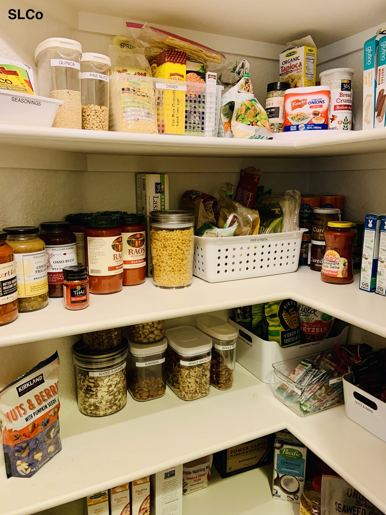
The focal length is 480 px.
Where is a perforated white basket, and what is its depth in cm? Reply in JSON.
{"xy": [245, 256], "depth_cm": 133.2}
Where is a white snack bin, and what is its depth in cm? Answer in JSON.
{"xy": [274, 353], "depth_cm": 142.0}
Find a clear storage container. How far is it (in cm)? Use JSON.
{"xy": [60, 79], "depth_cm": 106.6}
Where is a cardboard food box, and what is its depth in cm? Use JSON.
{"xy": [151, 203], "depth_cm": 132.7}
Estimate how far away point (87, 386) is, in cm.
126.2
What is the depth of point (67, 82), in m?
1.07
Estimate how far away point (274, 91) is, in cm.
134.9
